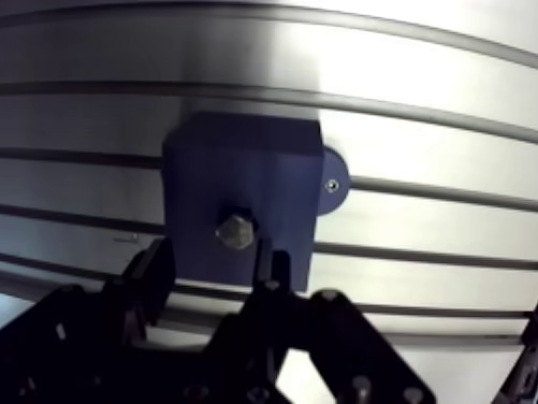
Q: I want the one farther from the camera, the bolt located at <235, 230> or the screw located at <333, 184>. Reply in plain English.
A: The screw, I'd say.
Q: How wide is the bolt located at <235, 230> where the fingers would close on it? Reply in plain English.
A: Close to 1.7 centimeters.
